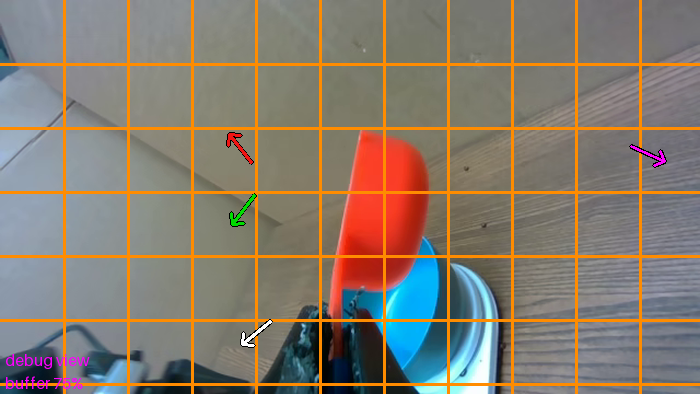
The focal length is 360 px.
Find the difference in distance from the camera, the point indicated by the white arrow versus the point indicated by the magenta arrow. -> roughly 21.2 inches
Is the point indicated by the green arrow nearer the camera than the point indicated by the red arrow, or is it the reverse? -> the point indicated by the red arrow
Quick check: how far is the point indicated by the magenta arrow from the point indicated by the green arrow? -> roughly 36.7 inches
